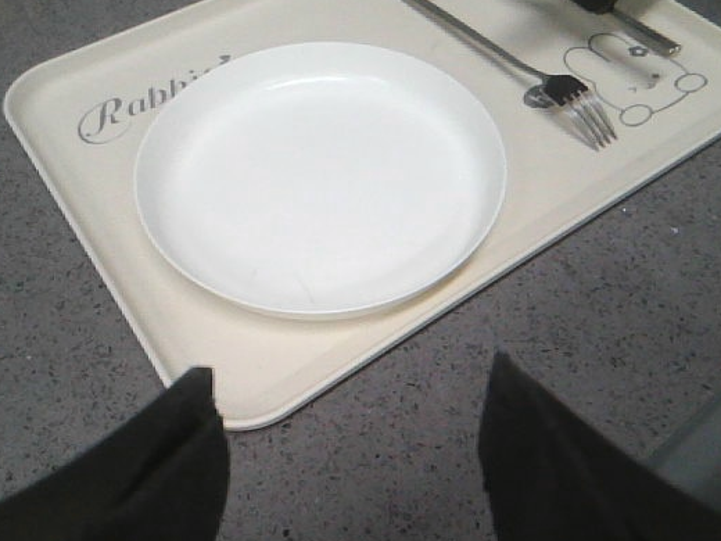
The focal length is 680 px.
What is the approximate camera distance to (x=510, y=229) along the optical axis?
335mm

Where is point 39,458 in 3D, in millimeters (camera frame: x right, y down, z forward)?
(-128, 75, 274)

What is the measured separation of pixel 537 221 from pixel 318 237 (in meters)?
0.109

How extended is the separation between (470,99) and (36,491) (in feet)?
1.053

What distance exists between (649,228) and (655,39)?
0.127m

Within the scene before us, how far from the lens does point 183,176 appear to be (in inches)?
13.91

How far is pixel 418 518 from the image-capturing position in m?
0.259

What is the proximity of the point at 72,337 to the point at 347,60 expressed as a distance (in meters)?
0.212

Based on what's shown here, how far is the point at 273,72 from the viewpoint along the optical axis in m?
0.388

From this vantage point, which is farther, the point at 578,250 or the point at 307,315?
the point at 578,250

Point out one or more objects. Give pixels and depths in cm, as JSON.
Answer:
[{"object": "large cream rectangular tray", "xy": [67, 110], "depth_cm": 38.9}, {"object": "round white plate", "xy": [319, 172], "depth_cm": 35.6}]

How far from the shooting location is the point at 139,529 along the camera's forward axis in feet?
0.262

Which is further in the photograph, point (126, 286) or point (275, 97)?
point (275, 97)

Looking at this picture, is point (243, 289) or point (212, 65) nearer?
point (243, 289)

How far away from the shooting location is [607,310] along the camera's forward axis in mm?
310

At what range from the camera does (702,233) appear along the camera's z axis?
33.4cm

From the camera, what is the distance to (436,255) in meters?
0.320

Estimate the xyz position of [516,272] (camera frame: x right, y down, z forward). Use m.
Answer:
(0.074, 0.001, 0.323)
